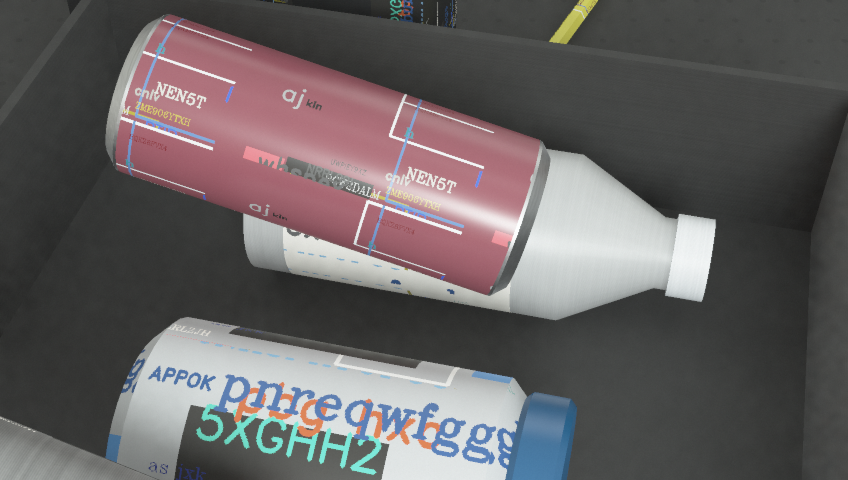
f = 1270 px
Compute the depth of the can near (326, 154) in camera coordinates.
15.0 inches

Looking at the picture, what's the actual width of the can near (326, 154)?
2.0 inches

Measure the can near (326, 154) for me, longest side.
5.2 inches

